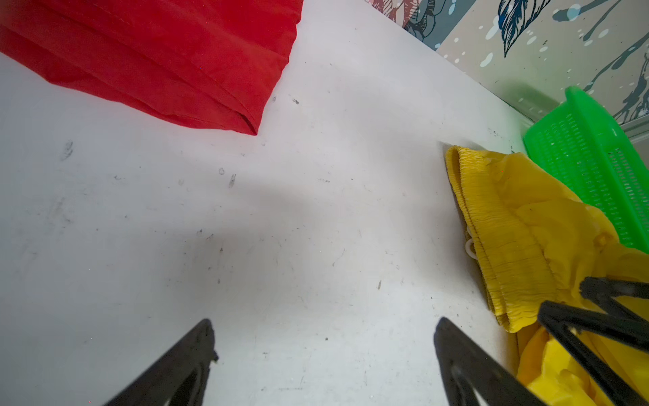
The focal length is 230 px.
### How far away along the pointing direction is the red cloth at pixel (190, 61) from the gripper fingertips? Report lengths in cm. Roughly is fine.
13 centimeters

### Before grasping the red cloth at pixel (190, 61), what lateral and vertical alignment move is needed? Report lengths in cm. Roughly is fine.
9 centimeters to the left, 10 centimeters up

